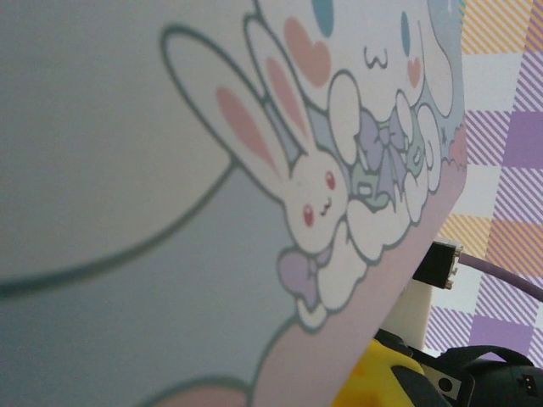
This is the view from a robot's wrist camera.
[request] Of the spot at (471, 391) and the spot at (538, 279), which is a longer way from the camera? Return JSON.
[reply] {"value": "spot at (538, 279)"}
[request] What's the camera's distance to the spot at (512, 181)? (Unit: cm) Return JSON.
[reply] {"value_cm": 54.0}
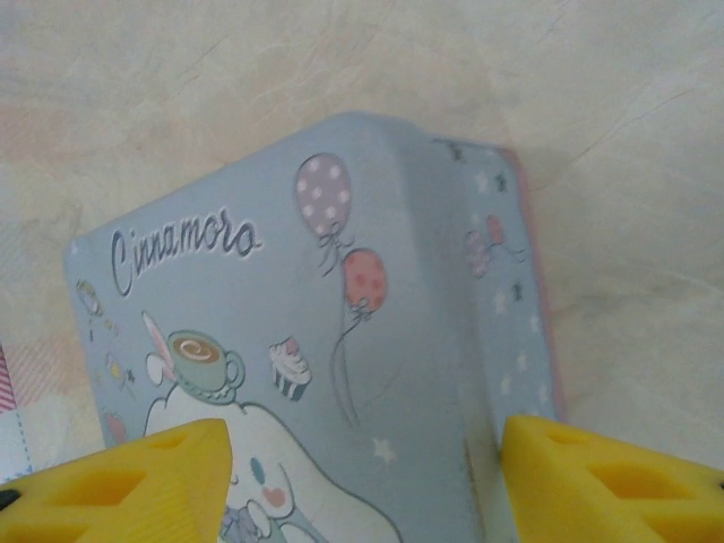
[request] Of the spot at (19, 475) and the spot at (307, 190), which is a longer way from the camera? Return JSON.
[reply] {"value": "spot at (19, 475)"}
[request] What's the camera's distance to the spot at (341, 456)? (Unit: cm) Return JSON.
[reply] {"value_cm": 10.1}
